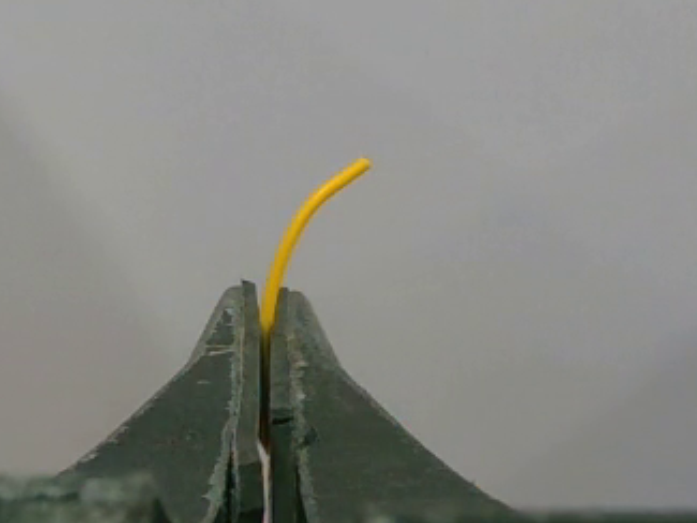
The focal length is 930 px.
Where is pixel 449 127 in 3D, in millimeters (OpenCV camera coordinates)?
(67, -92, 635)

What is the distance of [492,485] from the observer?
2.511 ft

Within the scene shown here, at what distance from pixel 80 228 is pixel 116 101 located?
0.092 meters

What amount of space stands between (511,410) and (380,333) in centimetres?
12.9

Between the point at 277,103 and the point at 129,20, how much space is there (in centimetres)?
11.0

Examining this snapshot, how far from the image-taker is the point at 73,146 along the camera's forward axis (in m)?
0.590

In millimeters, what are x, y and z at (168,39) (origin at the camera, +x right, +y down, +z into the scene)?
(-115, -141, 573)

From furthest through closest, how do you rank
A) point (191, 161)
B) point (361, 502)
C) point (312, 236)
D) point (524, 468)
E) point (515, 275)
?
point (524, 468), point (515, 275), point (312, 236), point (191, 161), point (361, 502)

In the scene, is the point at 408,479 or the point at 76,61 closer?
the point at 408,479

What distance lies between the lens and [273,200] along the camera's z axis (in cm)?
63.3

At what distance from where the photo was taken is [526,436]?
75.2cm

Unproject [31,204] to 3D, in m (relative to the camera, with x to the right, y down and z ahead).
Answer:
(-0.212, -0.038, 0.600)

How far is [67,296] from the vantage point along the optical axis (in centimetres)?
63.3

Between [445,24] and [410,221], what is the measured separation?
0.139 metres

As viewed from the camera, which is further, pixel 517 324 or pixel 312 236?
pixel 517 324

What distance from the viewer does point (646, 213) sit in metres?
0.691

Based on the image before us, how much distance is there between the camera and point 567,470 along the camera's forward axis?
0.771 metres

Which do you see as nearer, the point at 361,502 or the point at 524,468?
the point at 361,502

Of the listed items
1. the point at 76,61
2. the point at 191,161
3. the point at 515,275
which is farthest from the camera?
the point at 515,275

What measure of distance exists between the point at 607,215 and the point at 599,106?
8.3cm

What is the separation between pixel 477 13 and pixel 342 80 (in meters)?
0.098

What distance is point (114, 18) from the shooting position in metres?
0.561

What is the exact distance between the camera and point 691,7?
0.632 m
